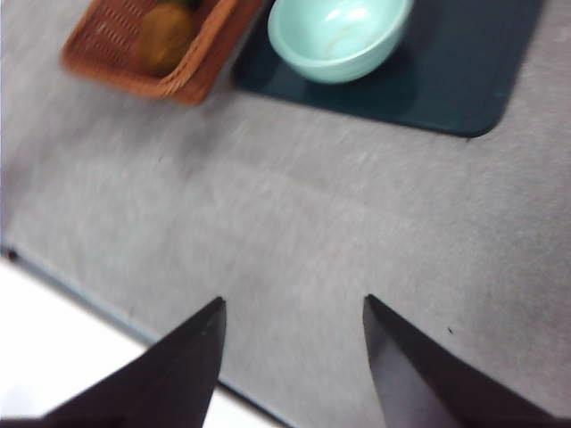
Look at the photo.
(1) After turning this image 90 degrees to the left, is the brownish-yellow fruit in the top or bottom half?
Solution: bottom
(2) Scanning the photo from its right edge to its left, does the centre come after or before the brownish-yellow fruit?
Solution: before
